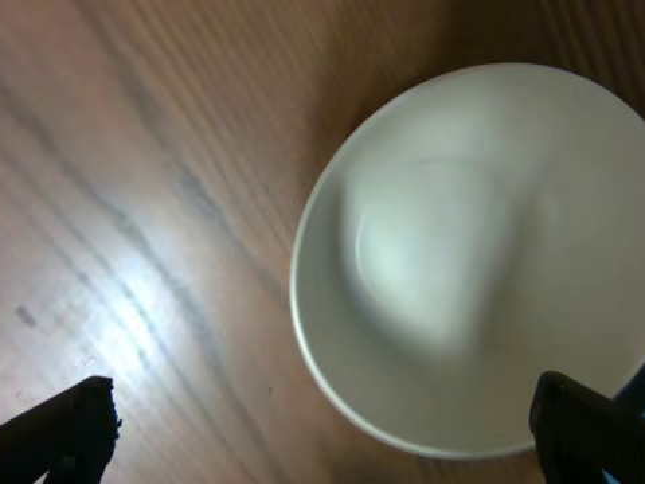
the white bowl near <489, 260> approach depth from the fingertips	14.4 cm.
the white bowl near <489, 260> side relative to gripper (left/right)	Right.
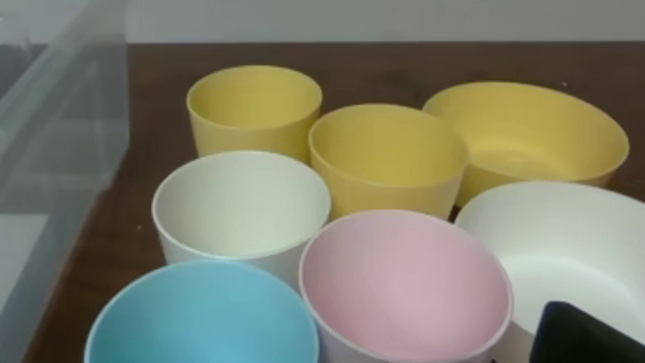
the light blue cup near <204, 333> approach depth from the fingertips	11.5 cm.
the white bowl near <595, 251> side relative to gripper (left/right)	Right.
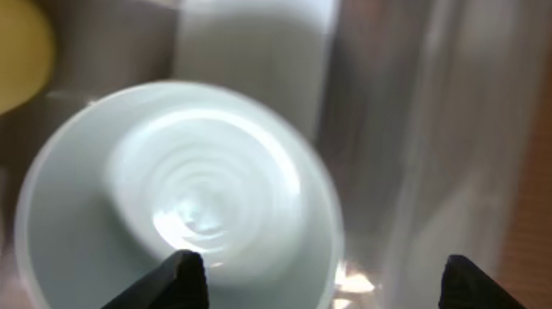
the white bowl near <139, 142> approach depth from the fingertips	12.5 cm.
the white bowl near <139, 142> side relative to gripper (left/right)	Left.
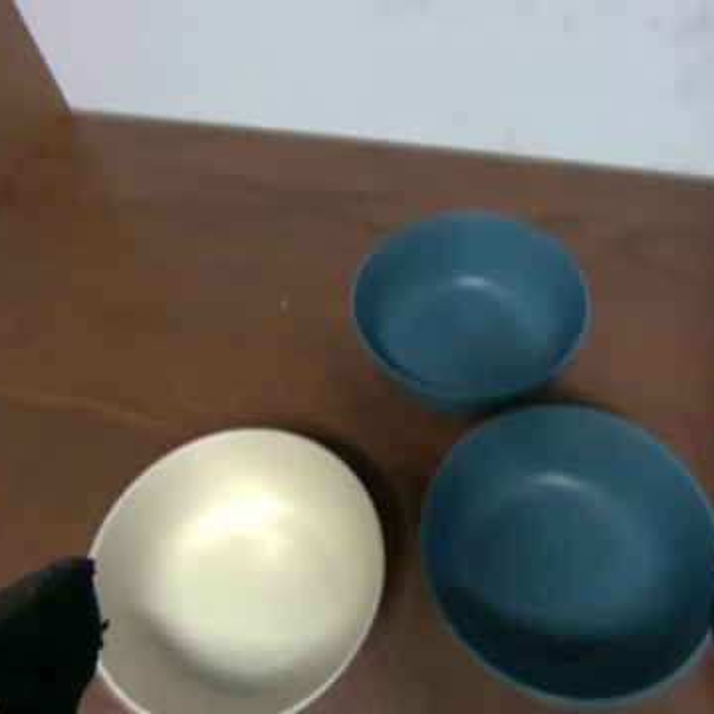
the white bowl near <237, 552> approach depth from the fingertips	25.7 cm.
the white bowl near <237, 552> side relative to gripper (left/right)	Left.
